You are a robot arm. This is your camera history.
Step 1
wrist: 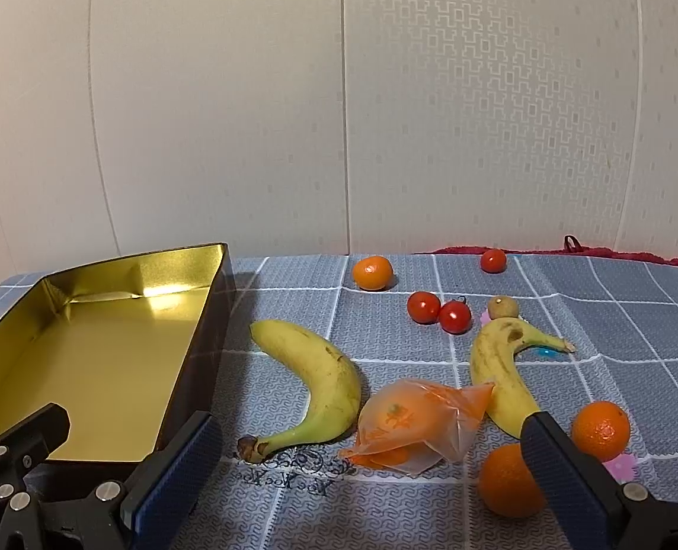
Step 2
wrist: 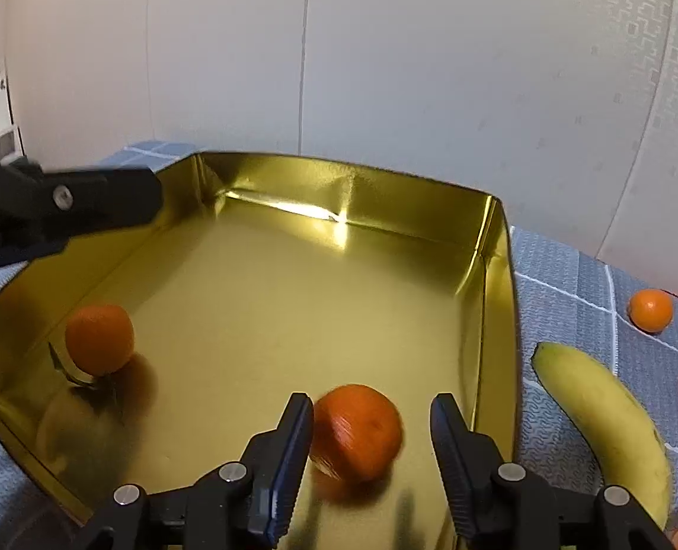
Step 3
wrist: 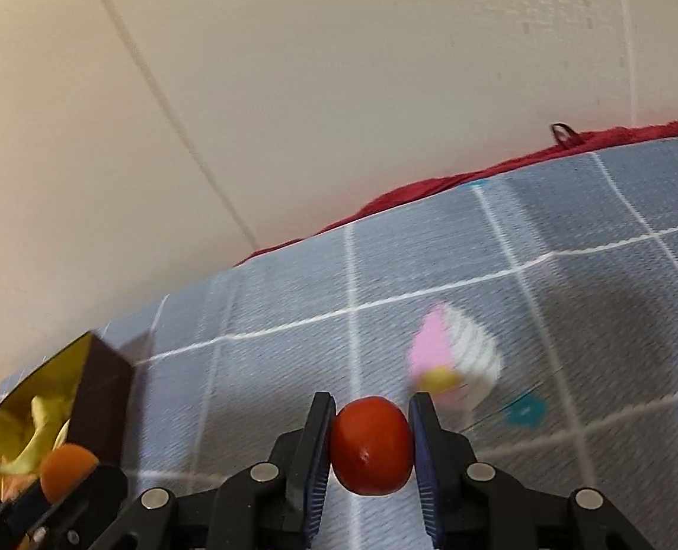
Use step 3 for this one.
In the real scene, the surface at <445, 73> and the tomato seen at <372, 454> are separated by 26.8 cm, point to point.
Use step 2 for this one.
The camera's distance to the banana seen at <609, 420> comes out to 12.9 cm.
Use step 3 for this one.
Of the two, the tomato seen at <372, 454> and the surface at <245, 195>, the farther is the surface at <245, 195>.
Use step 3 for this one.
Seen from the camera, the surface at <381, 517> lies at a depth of 13.3 cm.
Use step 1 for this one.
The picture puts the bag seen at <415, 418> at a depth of 16.9 cm.
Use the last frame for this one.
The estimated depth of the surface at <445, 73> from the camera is 24.5 cm.
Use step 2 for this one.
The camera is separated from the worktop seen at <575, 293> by 24.2 cm.
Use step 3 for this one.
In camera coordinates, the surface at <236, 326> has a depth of 26.5 cm.
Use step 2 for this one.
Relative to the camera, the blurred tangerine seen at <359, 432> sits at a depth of 12.4 cm.
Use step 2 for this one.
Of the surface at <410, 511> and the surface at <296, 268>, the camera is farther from the surface at <296, 268>.
